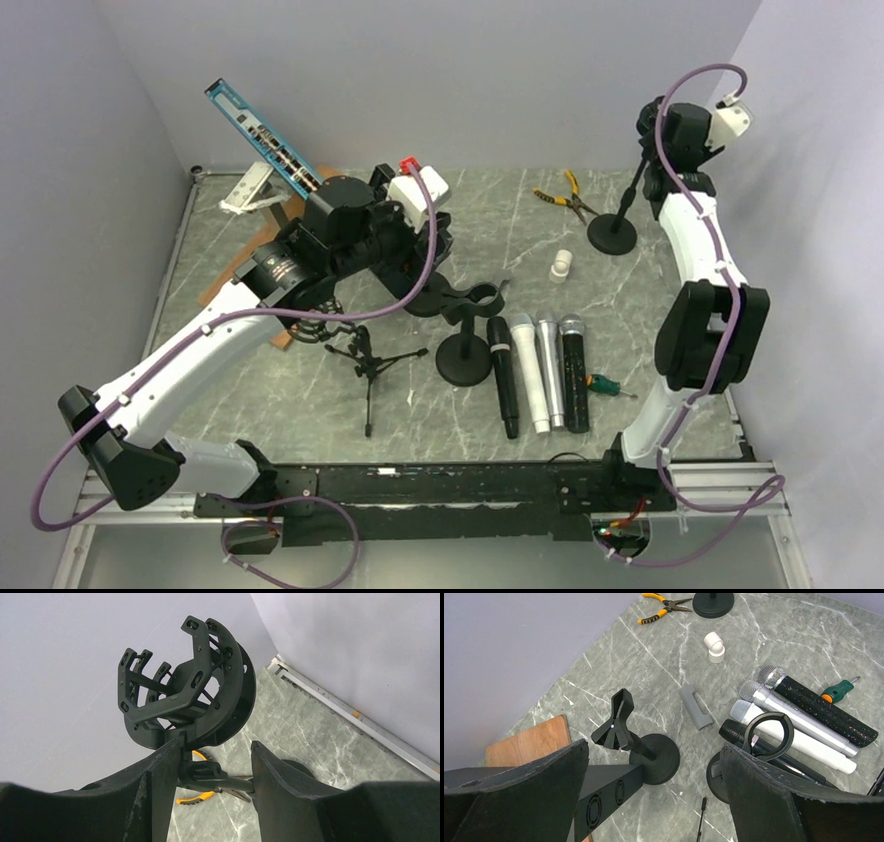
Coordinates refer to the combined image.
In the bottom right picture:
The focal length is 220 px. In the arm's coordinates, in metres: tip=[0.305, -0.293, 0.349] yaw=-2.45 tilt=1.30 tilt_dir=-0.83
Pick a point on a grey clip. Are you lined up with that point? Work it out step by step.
Grey clip: at (696, 707)
Going straight down, the gripper lands at: (690, 793)
Error right in the image ≈ 0.021 m
Error up in the image ≈ 0.176 m
Image right, in the arm's axes = (cos(yaw), sin(yaw)) = (cos(-2.45), sin(-2.45)) = (-0.770, -0.638)
Image up, in the arm's axes = (-sin(yaw), cos(yaw)) = (0.638, -0.770)
Move = error right × image right + error up × image up = 0.021 × (-0.770, -0.638) + 0.176 × (0.638, -0.770) = (0.096, -0.149) m
New position = tip + move = (0.305, -0.293) + (0.096, -0.149) = (0.401, -0.442) m
Length of the move = √(0.096² + (-0.149)²) = 0.177 m
Lined up (within 0.02 m)? 0.177 ≥ 0.02, so no
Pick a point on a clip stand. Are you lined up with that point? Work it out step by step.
Clip stand: at (617, 722)
Going straight down, the gripper lands at: (690, 793)
Error right in the image ≈ -0.071 m
Error up in the image ≈ 0.063 m
Image right, in the arm's axes = (cos(yaw), sin(yaw)) = (cos(-2.45), sin(-2.45)) = (-0.770, -0.638)
Image up, in the arm's axes = (-sin(yaw), cos(yaw)) = (0.638, -0.770)
Move = error right × image right + error up × image up = -0.071 × (-0.770, -0.638) + 0.063 × (0.638, -0.770) = (0.095, -0.003) m
New position = tip + move = (0.305, -0.293) + (0.095, -0.003) = (0.400, -0.296) m
Length of the move = √(0.095² + (-0.003)²) = 0.095 m
Lined up (within 0.02 m)? 0.095 ≥ 0.02, so no
